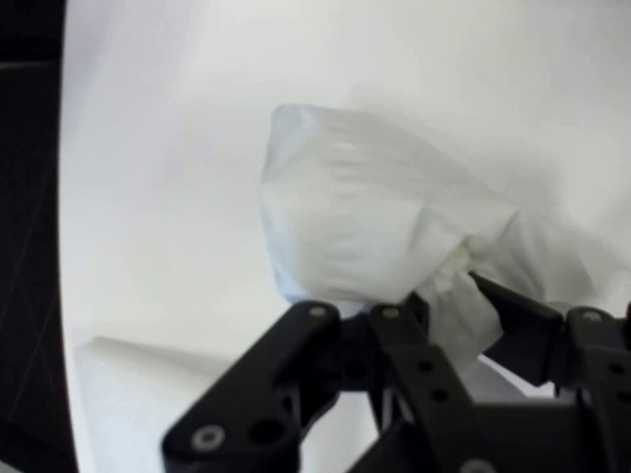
The actual distance between the surface at column 23, row 190 and the crumpled white tissue near column 351, row 204 is close to one thousand one hundred nineteen millimetres.
Taking the surface at column 323, row 265 as the reference, the surface at column 23, row 190 is farther away by nine hundred twenty-nine millimetres.
The surface at column 323, row 265 and the surface at column 104, row 43 are one hundred nine millimetres apart.
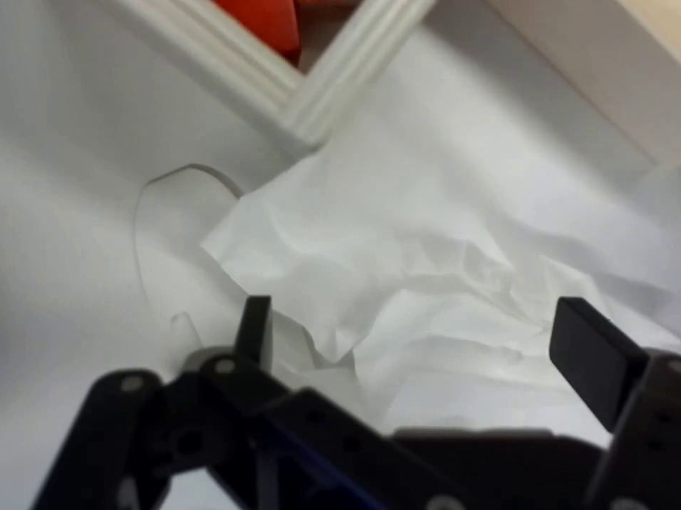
The actual distance between the surface at column 37, row 227 and the crumpled white tissue near column 421, row 273 is close to one hundred seventy-two millimetres.
The surface at column 58, row 42 and the surface at column 577, row 116 are two hundred twenty-nine millimetres apart.
